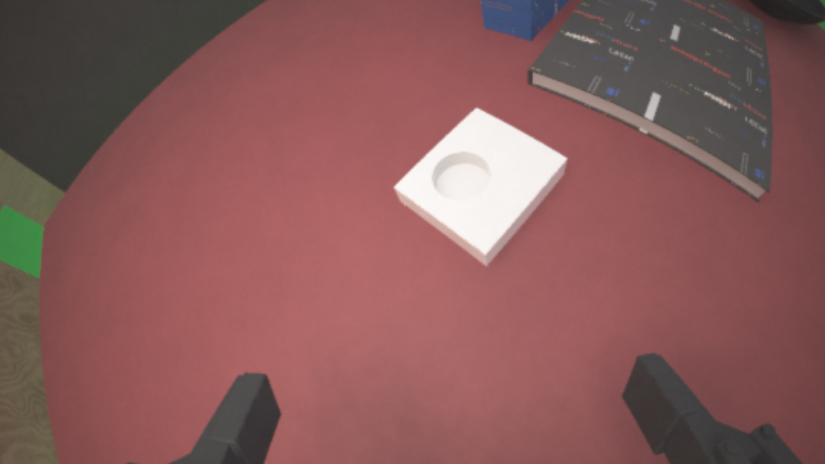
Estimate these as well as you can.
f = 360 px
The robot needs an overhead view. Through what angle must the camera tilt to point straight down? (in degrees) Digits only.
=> 29
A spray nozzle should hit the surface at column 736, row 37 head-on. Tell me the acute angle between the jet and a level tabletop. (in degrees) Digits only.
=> 90
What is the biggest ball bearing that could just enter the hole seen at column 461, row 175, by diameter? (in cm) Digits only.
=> 2.7
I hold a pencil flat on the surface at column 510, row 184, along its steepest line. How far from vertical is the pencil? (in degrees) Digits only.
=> 90
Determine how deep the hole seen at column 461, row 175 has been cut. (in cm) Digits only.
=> 1.0
